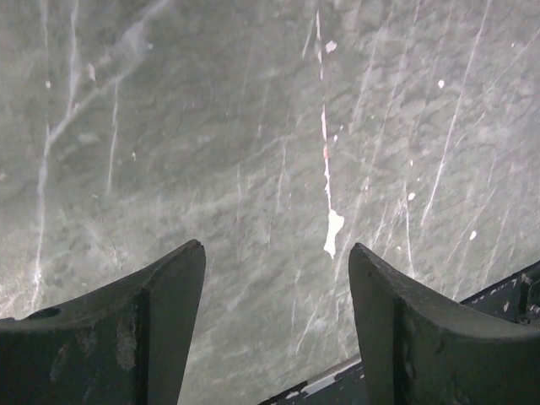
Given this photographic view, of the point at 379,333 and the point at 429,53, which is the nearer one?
the point at 379,333

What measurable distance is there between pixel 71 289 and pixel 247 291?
0.107 m

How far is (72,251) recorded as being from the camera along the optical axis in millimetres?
200

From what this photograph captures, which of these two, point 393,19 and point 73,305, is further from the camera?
point 393,19

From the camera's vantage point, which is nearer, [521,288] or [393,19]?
[393,19]

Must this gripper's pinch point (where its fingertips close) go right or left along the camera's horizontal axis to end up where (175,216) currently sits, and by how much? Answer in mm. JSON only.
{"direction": "left", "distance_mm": 58}

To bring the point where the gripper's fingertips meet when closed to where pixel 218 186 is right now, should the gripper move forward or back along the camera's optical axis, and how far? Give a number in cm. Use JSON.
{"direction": "forward", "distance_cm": 7.9}

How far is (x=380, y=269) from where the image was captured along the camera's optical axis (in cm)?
10.6

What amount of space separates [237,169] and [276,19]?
0.093 meters

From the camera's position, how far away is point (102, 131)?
0.634 ft

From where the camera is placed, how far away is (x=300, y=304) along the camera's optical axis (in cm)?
27.8

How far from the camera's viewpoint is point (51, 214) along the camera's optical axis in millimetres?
192

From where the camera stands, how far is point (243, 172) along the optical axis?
233 millimetres

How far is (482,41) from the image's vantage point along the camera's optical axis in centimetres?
30.0

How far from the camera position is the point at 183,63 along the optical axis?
20.3 cm

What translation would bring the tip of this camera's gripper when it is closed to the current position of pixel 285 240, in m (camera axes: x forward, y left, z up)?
(0.109, -0.009, -0.009)

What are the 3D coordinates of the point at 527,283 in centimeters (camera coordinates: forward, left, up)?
(41.5, -30.9, -9.6)

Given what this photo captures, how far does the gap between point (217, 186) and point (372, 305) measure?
14.4cm

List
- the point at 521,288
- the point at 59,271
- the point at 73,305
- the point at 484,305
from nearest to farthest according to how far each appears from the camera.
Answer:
the point at 73,305 → the point at 59,271 → the point at 484,305 → the point at 521,288

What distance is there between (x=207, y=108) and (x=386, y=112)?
138mm

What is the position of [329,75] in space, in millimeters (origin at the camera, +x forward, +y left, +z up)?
(244, -40, 85)

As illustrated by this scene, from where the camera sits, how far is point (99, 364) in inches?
2.73

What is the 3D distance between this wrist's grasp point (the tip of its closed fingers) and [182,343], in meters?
0.051

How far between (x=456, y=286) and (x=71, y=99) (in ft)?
1.203

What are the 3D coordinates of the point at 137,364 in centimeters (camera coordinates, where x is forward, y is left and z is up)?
(8.6, 3.1, -3.8)

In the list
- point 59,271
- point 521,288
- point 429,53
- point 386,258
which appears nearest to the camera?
point 59,271

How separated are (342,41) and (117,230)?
0.186 metres
